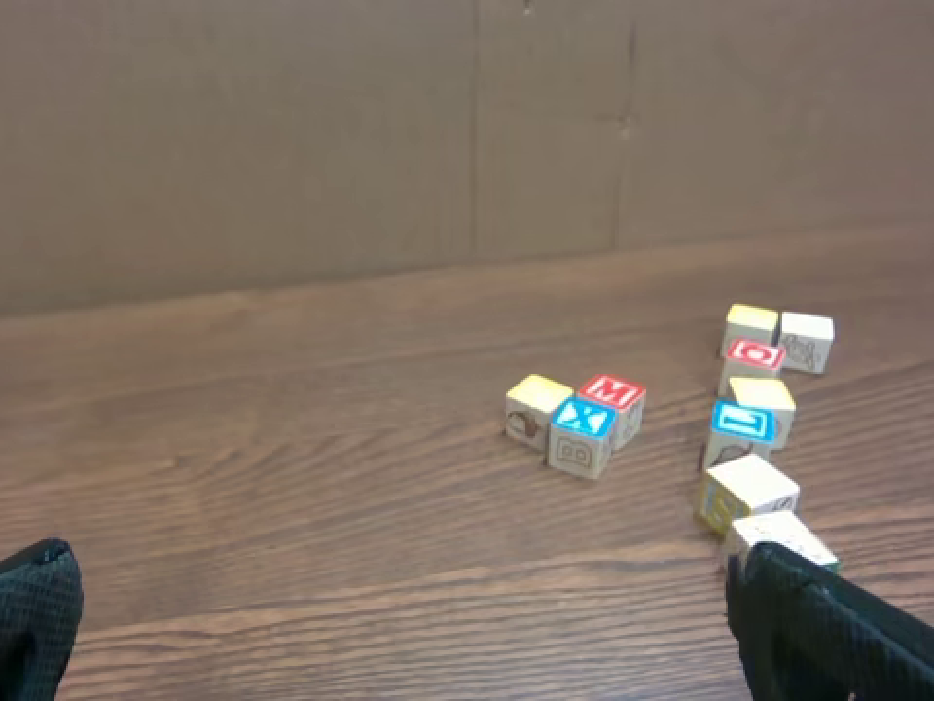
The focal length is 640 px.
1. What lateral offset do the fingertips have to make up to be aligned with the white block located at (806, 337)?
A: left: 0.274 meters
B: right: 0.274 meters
B
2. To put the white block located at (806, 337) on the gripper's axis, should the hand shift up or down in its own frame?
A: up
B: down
B
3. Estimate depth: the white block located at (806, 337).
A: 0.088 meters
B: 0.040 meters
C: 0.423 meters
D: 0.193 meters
C
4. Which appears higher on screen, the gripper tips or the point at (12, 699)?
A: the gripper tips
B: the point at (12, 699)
A
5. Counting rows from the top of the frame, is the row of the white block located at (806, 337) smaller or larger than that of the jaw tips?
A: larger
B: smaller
B
